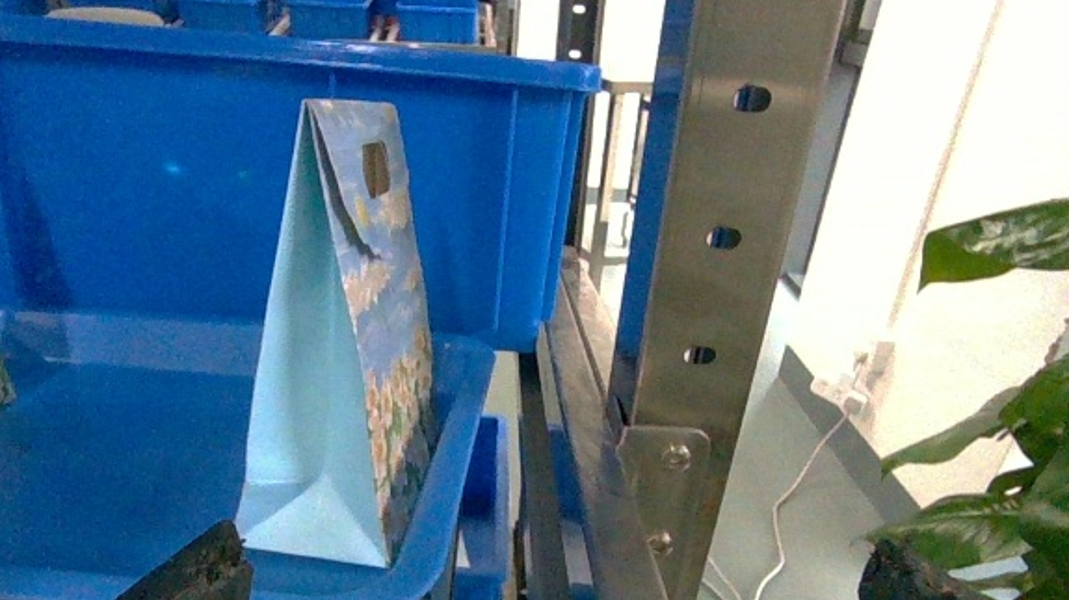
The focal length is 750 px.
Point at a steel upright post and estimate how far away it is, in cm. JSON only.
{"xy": [724, 197], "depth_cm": 26.9}
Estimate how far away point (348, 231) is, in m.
0.233
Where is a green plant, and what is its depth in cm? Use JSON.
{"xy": [1040, 405], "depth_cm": 83.7}
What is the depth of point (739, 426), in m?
0.317
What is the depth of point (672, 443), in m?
0.320
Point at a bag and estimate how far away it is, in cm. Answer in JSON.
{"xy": [344, 355], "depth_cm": 24.3}
